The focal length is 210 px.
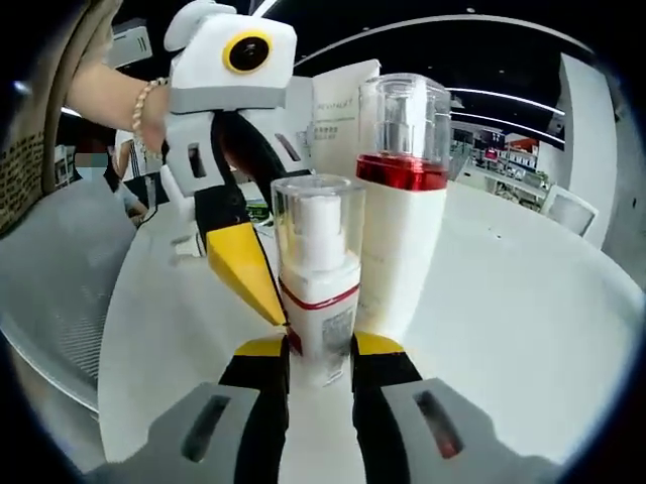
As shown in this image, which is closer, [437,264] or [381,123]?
[381,123]

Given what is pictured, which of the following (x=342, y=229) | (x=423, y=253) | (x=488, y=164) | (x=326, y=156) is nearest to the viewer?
(x=342, y=229)

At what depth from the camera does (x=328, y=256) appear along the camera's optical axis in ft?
0.231

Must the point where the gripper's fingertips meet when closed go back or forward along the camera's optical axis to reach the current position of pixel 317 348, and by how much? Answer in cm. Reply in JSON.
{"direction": "back", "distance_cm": 4.2}

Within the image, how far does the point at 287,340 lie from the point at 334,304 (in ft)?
0.140

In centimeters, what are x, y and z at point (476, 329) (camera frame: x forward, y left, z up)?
(14.0, -14.0, -7.8)

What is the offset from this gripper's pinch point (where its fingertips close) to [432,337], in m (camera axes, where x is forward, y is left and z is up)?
(0.014, -0.079, -0.022)

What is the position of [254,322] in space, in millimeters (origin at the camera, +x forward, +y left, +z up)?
(162, 55, -67)

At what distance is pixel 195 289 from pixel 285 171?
167mm

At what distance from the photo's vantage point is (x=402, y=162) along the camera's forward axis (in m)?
0.077

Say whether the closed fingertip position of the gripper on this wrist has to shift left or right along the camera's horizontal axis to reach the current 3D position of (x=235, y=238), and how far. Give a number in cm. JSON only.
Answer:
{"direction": "left", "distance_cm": 4.5}

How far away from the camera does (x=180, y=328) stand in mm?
146

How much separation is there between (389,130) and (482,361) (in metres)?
0.175

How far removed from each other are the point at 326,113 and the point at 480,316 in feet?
0.714

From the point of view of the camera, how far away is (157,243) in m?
0.289

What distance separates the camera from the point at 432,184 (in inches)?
3.01

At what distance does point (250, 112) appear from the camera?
114 millimetres

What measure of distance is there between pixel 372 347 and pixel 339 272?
45 millimetres

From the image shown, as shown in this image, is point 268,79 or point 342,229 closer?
point 342,229

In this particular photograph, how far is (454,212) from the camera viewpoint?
422mm

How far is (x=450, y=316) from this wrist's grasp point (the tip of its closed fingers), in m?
0.113

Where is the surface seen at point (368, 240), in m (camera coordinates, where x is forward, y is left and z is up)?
(0.096, -0.022, 0.001)

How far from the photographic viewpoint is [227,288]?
0.657 ft

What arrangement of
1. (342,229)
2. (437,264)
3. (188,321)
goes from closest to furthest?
(342,229), (188,321), (437,264)

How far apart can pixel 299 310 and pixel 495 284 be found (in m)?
0.247

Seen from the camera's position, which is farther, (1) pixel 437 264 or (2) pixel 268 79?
(1) pixel 437 264

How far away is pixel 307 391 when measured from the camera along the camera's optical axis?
10.9 cm
